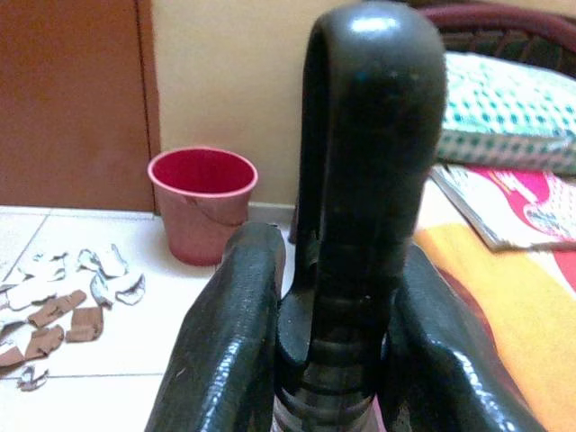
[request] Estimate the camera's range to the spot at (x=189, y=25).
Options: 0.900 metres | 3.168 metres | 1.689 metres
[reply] 0.900 metres
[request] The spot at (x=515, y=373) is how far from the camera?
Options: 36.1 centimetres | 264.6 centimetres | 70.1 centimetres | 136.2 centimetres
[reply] 36.1 centimetres
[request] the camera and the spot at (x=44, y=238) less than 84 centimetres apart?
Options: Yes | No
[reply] No
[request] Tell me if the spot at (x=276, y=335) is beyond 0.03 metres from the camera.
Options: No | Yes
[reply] Yes
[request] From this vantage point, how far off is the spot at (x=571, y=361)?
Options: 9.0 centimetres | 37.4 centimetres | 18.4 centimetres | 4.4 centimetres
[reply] 37.4 centimetres
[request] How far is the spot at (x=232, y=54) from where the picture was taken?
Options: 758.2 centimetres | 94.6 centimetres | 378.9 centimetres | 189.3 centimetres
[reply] 94.6 centimetres
